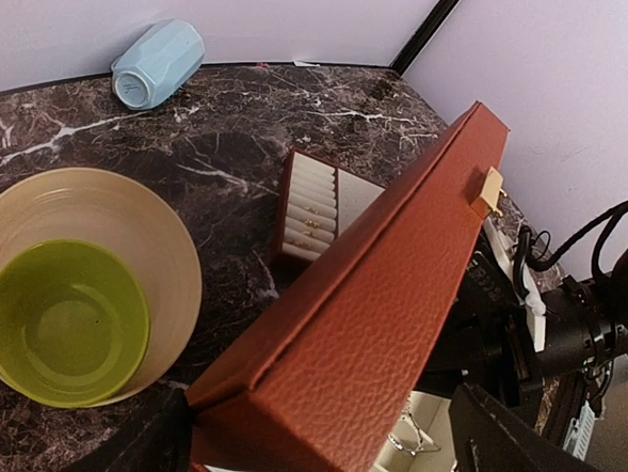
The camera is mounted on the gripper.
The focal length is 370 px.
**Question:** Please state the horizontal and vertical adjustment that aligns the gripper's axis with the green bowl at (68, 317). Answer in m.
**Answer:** Left 0.180 m, then down 0.067 m.

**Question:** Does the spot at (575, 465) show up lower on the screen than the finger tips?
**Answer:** Yes.

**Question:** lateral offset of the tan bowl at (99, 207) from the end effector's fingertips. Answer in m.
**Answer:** Left 0.191 m.

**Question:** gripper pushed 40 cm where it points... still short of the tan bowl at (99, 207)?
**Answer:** No.

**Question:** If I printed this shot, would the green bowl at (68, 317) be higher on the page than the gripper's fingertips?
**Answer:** Yes.

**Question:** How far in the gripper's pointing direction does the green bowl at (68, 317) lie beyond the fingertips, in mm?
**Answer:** About 105 mm.

